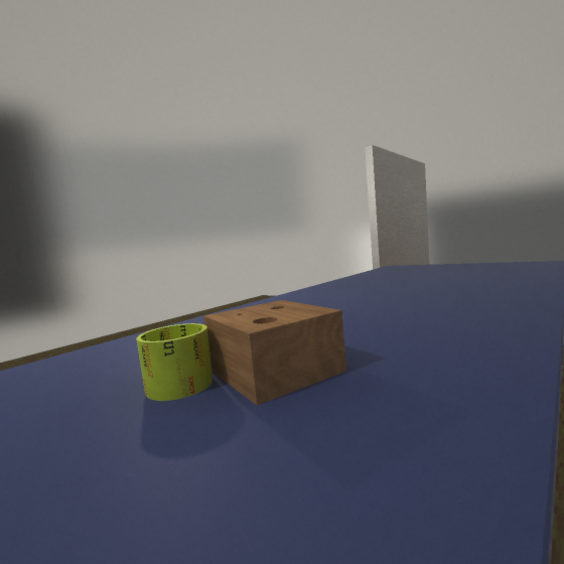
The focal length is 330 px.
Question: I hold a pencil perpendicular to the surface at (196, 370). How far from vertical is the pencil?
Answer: 89°.

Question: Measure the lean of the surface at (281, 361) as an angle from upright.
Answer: 0°.

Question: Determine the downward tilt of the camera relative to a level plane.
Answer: 7°.

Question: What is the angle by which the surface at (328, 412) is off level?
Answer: 0°.

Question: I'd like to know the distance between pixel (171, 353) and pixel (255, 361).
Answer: 91 mm.

